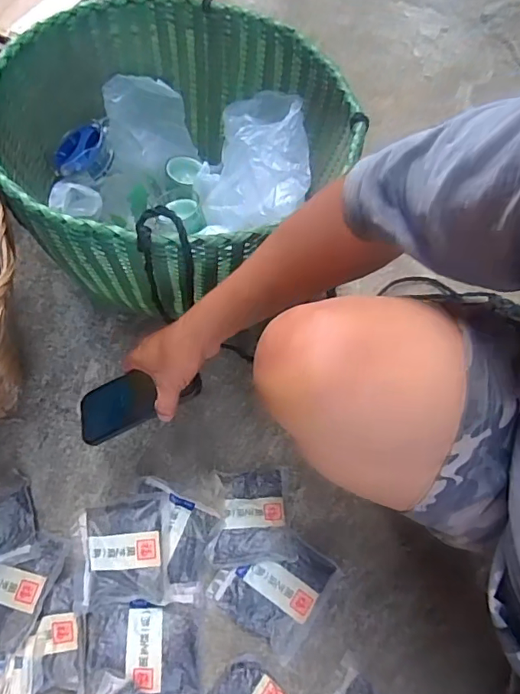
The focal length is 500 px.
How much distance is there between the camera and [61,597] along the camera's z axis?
0.612 meters

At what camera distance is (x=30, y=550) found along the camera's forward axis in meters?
0.634

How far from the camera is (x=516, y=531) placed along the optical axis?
38.1cm

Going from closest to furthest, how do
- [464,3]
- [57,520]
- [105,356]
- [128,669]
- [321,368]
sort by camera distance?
[321,368]
[128,669]
[57,520]
[105,356]
[464,3]

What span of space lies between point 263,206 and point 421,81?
2.330 feet

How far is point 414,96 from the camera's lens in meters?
1.163

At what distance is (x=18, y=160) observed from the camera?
0.694 m

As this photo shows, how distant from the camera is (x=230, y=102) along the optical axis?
0.865 m

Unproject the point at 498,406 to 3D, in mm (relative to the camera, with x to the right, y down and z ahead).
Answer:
(177, 46, 383)

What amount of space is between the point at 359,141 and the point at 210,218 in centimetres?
27.5

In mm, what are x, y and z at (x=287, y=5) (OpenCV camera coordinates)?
(62, -808, 1249)

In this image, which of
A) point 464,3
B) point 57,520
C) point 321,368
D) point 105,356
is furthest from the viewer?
point 464,3

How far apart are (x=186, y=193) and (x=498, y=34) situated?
0.985 metres

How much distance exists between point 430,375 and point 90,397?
44.3 cm

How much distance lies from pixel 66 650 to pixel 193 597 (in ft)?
0.542

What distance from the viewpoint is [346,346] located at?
0.371 m

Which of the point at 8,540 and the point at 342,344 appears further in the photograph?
the point at 8,540

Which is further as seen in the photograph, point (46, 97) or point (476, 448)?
point (46, 97)

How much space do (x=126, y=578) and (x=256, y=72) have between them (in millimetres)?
769

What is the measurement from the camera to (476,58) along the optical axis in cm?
125.9

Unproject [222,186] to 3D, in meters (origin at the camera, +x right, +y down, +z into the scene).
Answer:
(-0.063, -0.253, 0.809)

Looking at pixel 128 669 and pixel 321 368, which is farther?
pixel 128 669

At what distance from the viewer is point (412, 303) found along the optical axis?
0.416m
